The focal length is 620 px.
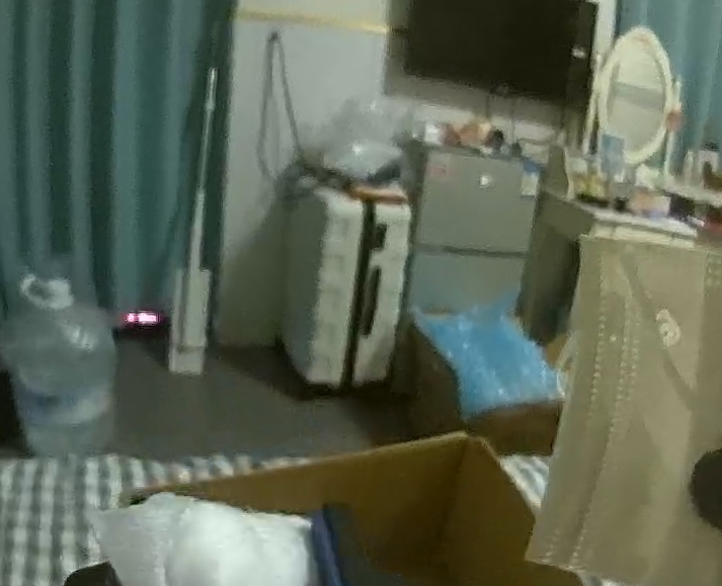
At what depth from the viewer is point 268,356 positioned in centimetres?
213.6

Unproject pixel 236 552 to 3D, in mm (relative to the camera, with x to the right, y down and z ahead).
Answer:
(-19, 41, 91)

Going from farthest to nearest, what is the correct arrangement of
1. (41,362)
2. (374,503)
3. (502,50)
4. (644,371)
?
(502,50) → (41,362) → (374,503) → (644,371)

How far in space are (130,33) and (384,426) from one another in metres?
1.467

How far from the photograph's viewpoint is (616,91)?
2.142m

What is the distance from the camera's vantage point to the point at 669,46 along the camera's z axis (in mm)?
2133

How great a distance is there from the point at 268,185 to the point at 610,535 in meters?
1.986

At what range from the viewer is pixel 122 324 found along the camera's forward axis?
6.914ft

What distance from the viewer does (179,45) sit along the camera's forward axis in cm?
186.3

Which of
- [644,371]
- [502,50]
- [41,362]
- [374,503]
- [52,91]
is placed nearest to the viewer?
[644,371]

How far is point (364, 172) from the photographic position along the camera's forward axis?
1.742 metres

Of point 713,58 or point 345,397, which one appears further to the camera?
point 713,58

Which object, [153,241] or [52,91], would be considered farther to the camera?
[153,241]

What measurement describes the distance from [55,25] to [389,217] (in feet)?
4.030

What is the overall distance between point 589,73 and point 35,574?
229.8 centimetres

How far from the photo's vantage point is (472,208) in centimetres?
182.7

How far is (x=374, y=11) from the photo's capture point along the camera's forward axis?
1.925m

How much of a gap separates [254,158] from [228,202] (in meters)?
0.174

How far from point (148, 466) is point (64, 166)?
171.6 centimetres

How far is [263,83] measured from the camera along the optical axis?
192.7 centimetres

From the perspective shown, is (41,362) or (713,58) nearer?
(41,362)

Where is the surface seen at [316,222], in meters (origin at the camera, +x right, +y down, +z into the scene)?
(-0.122, -0.200, 1.758)

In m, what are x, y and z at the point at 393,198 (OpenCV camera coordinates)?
(0.094, -0.262, 1.739)
